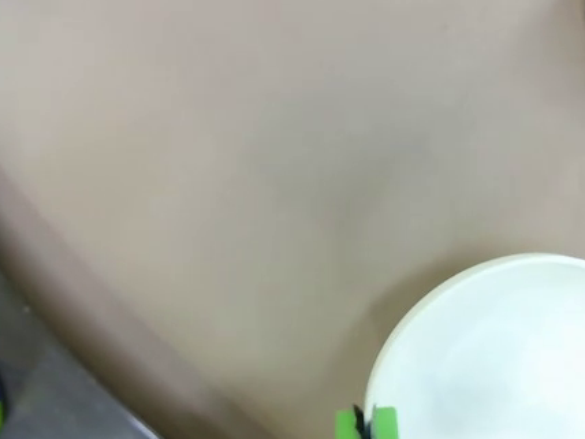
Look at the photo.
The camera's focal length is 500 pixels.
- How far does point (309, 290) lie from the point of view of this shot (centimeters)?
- 19.2cm.
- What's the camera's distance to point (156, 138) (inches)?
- 7.7in.
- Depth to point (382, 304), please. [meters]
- 0.189m.
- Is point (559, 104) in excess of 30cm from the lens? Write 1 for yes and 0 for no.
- 0
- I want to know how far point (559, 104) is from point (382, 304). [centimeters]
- 10.8cm.
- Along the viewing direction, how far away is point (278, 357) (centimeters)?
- 19.6cm.
